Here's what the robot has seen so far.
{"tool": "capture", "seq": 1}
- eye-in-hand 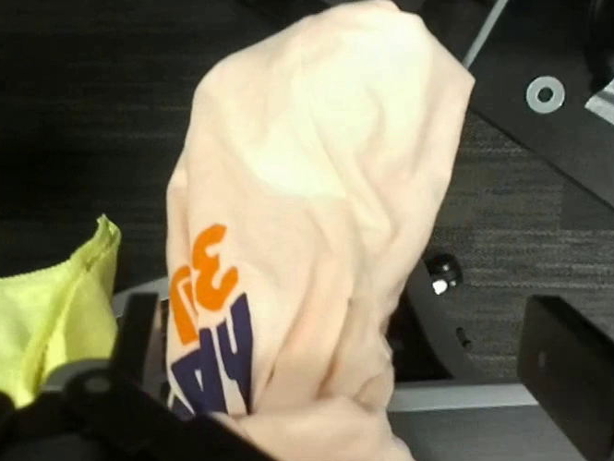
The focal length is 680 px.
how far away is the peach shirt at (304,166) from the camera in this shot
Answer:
roughly 0.33 meters
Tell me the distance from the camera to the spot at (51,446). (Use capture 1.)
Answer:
roughly 0.11 meters
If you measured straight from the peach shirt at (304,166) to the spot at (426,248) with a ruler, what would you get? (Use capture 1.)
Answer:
roughly 1.12 meters
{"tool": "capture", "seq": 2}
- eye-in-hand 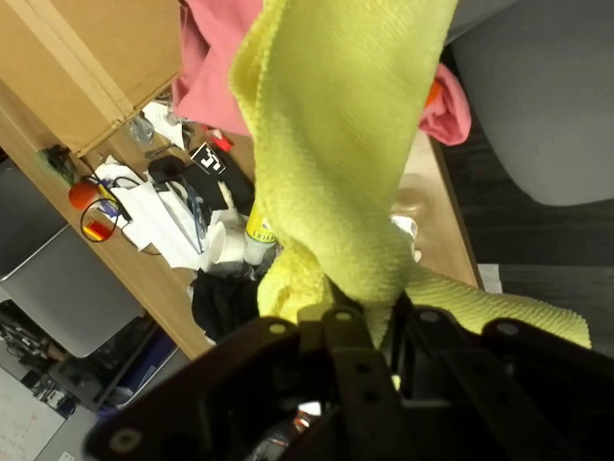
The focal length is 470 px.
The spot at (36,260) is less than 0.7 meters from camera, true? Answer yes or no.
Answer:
no
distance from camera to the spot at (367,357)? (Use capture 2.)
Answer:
roughly 0.10 meters
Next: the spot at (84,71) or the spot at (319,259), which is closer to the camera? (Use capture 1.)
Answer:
the spot at (319,259)
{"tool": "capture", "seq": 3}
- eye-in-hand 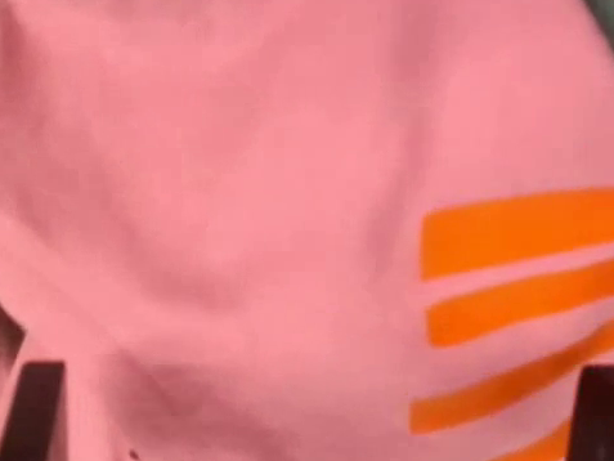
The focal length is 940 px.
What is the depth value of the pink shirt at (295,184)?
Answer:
roughly 0.15 meters
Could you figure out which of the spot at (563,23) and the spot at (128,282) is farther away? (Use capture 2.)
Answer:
the spot at (128,282)
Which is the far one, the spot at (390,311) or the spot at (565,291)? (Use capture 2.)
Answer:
the spot at (565,291)
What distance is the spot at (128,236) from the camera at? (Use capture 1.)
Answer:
roughly 1.40 meters
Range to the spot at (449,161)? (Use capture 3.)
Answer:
roughly 0.15 meters
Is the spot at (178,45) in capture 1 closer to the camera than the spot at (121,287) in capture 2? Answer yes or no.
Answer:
yes
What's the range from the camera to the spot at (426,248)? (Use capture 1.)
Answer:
roughly 1.42 meters
